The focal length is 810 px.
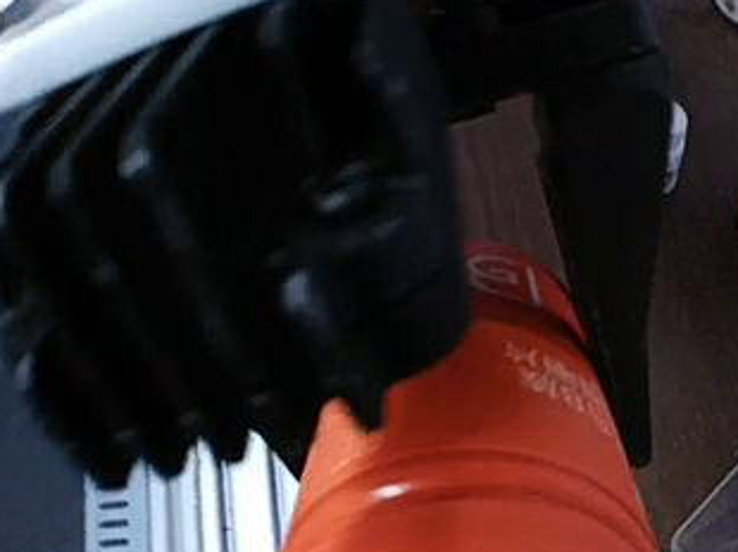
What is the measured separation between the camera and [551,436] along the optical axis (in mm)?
99

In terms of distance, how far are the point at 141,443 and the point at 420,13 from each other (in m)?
0.083

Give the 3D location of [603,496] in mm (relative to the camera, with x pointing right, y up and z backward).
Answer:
(28, -27, -92)

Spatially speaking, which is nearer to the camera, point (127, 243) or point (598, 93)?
point (127, 243)

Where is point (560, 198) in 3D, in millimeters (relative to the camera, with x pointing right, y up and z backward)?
(30, 12, -123)

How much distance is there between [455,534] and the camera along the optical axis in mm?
82

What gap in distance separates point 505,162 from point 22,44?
1.553 feet

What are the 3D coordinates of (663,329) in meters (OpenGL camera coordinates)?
(0.166, -0.031, -0.437)

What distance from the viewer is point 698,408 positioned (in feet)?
1.344

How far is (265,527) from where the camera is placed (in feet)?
1.348

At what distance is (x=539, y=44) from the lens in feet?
0.376

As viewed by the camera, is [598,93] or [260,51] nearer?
[260,51]

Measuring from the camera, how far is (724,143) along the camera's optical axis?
0.500 meters

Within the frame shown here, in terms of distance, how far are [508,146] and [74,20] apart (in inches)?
18.92

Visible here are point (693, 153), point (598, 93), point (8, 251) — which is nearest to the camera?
point (8, 251)

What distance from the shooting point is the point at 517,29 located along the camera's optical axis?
0.376 ft

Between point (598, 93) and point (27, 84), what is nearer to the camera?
point (27, 84)

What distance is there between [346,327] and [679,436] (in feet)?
1.307

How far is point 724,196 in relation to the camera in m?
0.478

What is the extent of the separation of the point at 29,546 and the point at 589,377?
0.400m

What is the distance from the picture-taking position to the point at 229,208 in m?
0.050

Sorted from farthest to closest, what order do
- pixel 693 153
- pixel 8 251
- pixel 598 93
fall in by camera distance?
pixel 693 153
pixel 598 93
pixel 8 251
